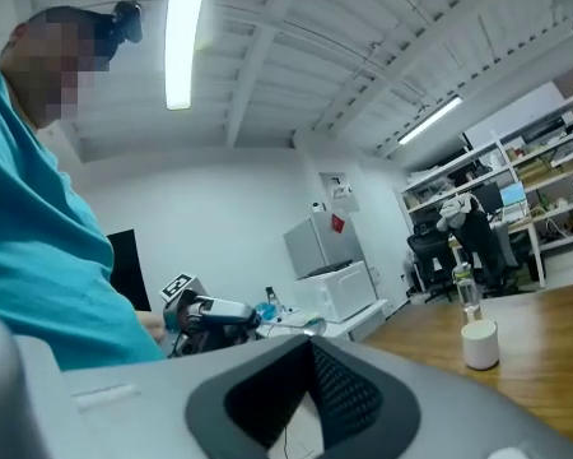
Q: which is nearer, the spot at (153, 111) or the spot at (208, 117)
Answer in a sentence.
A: It looks like the spot at (153, 111) is nearer.
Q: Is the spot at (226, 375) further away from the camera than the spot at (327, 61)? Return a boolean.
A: false
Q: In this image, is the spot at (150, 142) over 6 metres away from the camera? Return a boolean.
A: false
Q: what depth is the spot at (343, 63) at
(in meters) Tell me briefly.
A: Looks like 2.3 metres.
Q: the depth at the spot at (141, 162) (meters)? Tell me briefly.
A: 2.5 metres or so.
